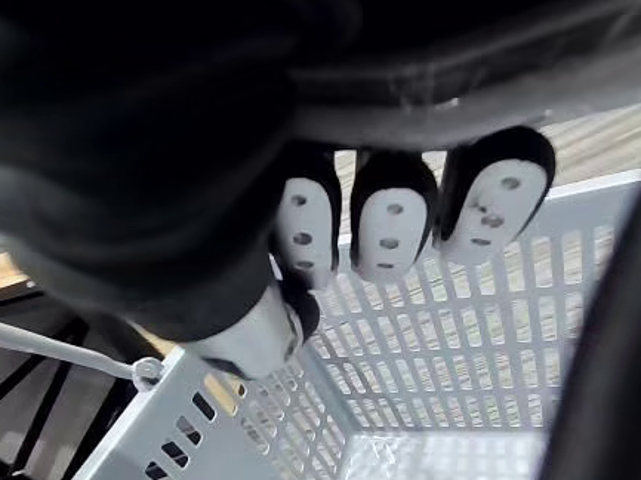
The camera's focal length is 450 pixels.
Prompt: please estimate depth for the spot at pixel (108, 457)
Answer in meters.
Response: Somewhere near 0.184 meters.

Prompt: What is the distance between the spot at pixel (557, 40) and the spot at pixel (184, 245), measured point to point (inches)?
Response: Roughly 2.4 inches in a straight line.

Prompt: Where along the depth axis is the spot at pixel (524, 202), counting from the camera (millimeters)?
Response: Approximately 95 millimeters.

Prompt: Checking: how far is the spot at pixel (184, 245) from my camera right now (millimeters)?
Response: About 71 millimeters from the camera.

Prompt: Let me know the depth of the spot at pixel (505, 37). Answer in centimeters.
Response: It's roughly 6.6 centimeters from the lens.

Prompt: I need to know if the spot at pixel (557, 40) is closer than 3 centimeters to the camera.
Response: no

